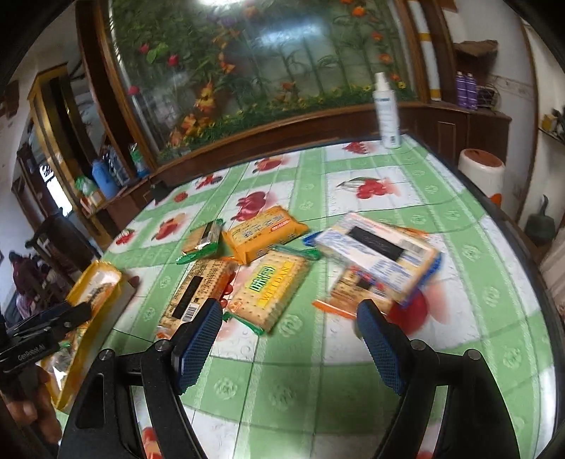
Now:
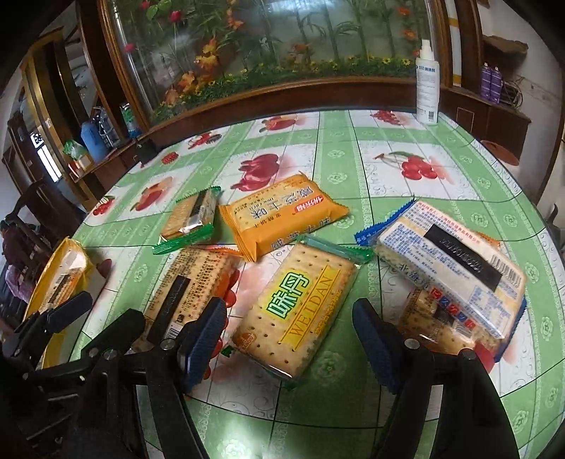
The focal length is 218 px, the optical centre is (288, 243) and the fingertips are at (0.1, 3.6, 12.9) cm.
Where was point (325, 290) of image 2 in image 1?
[284, 274]
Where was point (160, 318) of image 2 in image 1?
[182, 301]
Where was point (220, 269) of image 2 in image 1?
[222, 270]
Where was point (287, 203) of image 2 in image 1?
[266, 226]
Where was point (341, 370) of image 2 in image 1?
[297, 326]
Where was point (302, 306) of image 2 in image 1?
[270, 284]
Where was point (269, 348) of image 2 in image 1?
[249, 309]
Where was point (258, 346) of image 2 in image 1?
[243, 308]
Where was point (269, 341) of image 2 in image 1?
[249, 305]
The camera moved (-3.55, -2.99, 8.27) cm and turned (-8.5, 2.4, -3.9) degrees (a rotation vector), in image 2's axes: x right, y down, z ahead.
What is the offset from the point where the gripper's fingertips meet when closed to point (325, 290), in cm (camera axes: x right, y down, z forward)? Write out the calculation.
Same point in image 1: (284, 274)
Lens distortion: small
Without the rotation = (284, 274) rotated by (8.5, -2.4, 3.9) degrees = (274, 241)
Shift in x = 274 - 325 = -51 px
Pixels from centre = 274 - 288 = -14 px
Depth = (focal length × move right - pixels from centre × move ahead) / shift = (218 × (-3.55) - (-14) × 8.27) / (-51) = (-773.9 - (-115.78)) / (-51) = -658.12 / (-51) = 12.9 cm
Right of the camera ≈ 2.3 cm
Down from the camera ≈ 2.9 cm
From the fingertips = (right, down, depth) - fingertips = (2.3, 2.9, 12.9) - (0.1, 3.6, 12.9) = (2.2, -0.7, 0.0) cm
If I closed now, would that point be between the fingertips? maybe
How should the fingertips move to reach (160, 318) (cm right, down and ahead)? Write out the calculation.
Same point in image 1: (182, 301)
Lens distortion: too large to triangulate
Estimated depth ≈ 13.2 cm
Right of the camera ≈ -9.3 cm
Down from the camera ≈ 5.4 cm
From the fingertips = (right, down, depth) - fingertips = (-9.3, 5.4, 13.2) - (0.1, 3.6, 12.9) = (-9.4, 1.8, 0.3) cm
If I closed now, would that point be between the fingertips? no
